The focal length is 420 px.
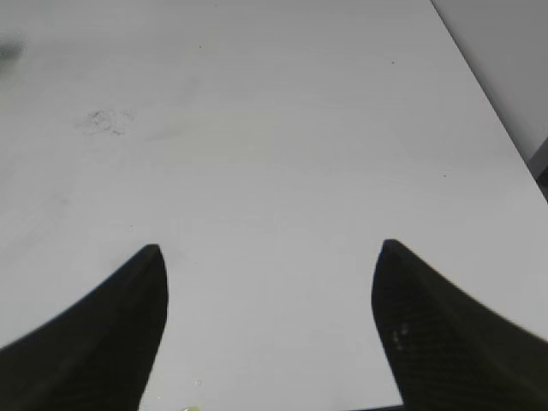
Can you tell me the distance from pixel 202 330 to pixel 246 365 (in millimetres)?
43

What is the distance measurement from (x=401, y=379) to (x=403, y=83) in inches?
17.08

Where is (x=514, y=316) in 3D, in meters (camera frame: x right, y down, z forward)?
(0.185, 0.098, 0.328)

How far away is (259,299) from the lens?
0.340m

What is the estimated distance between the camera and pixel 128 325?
90 millimetres

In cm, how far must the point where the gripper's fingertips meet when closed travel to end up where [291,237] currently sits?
25.3

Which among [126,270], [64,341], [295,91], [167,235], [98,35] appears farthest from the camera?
[98,35]

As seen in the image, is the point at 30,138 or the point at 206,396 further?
the point at 30,138

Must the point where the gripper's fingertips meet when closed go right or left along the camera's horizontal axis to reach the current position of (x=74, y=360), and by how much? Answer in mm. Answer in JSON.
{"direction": "left", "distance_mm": 31}

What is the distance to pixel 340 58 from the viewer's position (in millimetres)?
515

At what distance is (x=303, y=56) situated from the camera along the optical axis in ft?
1.703

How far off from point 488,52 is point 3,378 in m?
0.553

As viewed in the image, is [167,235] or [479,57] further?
[479,57]

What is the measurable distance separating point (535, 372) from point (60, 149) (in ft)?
1.516

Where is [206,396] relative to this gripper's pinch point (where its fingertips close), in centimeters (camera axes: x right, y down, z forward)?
(-4.8, 12.1, 17.9)

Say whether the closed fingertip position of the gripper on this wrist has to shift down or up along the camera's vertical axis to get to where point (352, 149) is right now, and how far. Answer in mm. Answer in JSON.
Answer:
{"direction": "up", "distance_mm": 67}

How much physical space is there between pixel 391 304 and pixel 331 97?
0.394m

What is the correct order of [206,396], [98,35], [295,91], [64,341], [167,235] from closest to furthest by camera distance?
[64,341] < [206,396] < [167,235] < [295,91] < [98,35]

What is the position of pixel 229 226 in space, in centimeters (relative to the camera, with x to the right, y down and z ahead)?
(-4.2, 3.3, 38.0)

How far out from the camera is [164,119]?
1.511 ft

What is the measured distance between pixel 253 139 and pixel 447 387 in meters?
0.376

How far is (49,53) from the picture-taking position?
533 mm

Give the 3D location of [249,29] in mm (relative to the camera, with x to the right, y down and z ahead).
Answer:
(-35, -210, 553)

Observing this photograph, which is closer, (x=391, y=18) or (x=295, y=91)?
(x=295, y=91)

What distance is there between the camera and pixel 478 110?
0.459 m

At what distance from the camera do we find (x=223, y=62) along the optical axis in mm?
516

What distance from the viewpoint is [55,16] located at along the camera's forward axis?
0.581m
